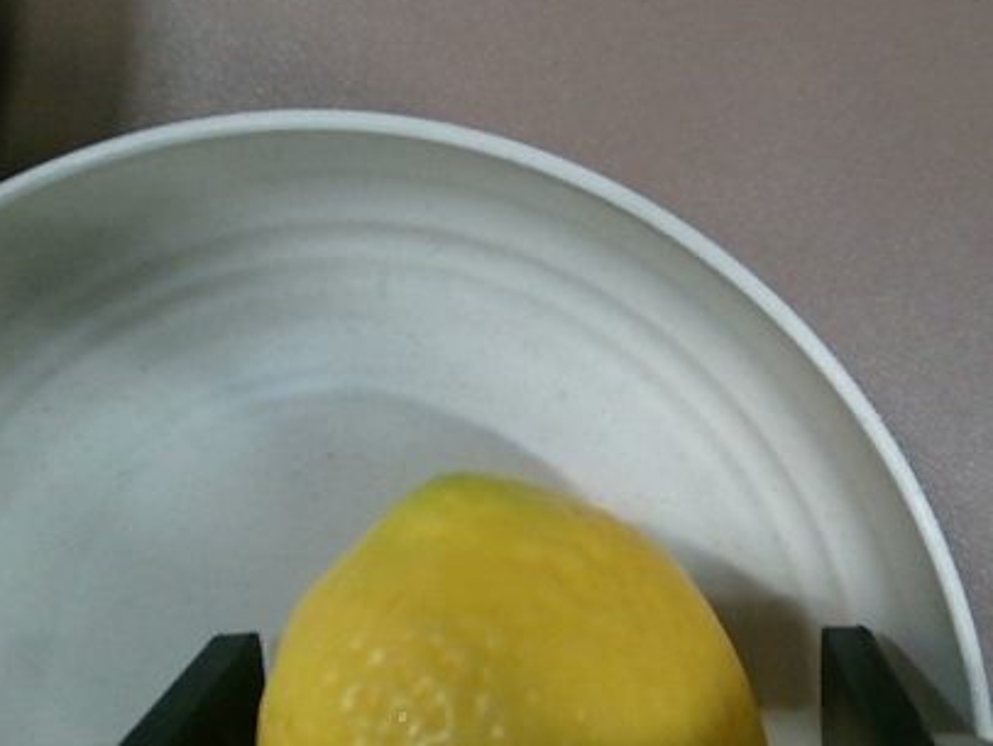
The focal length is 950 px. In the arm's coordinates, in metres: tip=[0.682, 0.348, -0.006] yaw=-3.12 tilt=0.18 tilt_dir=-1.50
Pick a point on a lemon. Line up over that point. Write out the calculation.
Lemon: at (507, 693)
Going straight down, the gripper lands at: (544, 644)
Offset right in the image ≈ 0.000 m
Offset up in the image ≈ 0.014 m (measured in the arm's xy plane; from this camera angle, the point appears below the landing spot)
Image right, in the arm's axes = (cos(yaw), sin(yaw)) = (cos(-3.12), sin(-3.12)) = (-1.000, -0.022)
Image up, in the arm's axes = (-sin(yaw), cos(yaw)) = (0.022, -1.000)
Move = offset right * image right + offset up * image up = 0.000 * (-1.000, -0.022) + 0.014 * (0.022, -1.000) = (0.000, -0.014) m
New position = tip + move = (0.682, 0.348) + (0.000, -0.014) = (0.682, 0.334) m
Distance to move = sqrt(0.000^2 + (-0.014)^2) = 0.014 m
Already lined up (within 0.02 m)? 0.014 < 0.02, so yes
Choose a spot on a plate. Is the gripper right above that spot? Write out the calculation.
Plate: at (121, 399)
Going straight down, the gripper lands at: (544, 644)
Offset right in the image ≈ -0.068 m
Offset up in the image ≈ 0.043 m
Image right, in the arm's axes = (cos(yaw), sin(yaw)) = (cos(-3.12), sin(-3.12)) = (-1.000, -0.022)
Image up, in the arm's axes = (-sin(yaw), cos(yaw)) = (0.022, -1.000)
Move = offset right * image right + offset up * image up = -0.068 * (-1.000, -0.022) + 0.043 * (0.022, -1.000) = (0.069, -0.042) m
New position = tip + move = (0.682, 0.348) + (0.069, -0.042) = (0.751, 0.306) m
Distance to move = sqrt(0.069^2 + (-0.042)^2) = 0.081 m
Lined up (within 0.02 m)? 0.081 >= 0.02, so no
